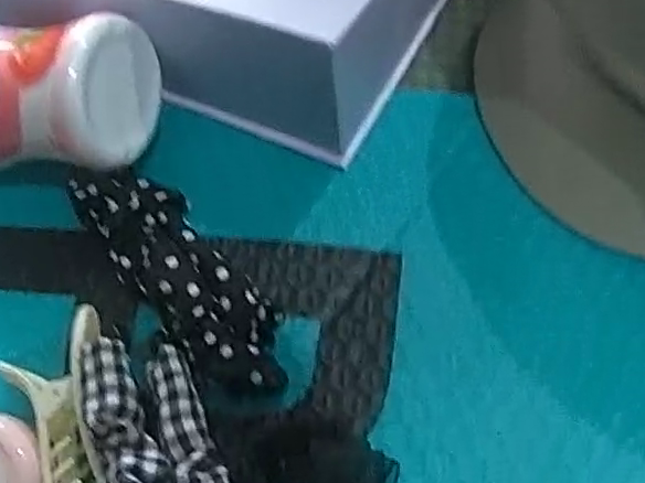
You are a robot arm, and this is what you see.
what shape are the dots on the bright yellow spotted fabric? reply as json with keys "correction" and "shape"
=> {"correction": "the spotted fabric is black, not bright yellow", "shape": "round"}
Is the polka-dot scrunchie seen at [180, 271] small enough across to fit a 5.2 cm opening? Return a boolean.
=> True
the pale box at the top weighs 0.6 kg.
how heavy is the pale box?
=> the pale box weighs 0.6 kg.
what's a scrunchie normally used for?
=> it's used to tie back hair, like in a ponytail or bun.
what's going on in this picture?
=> a few everyday items, including fabric hair accessories, a bottle, a pale box and an olive-brown item, are lying on a teal surface with a dark pattern.
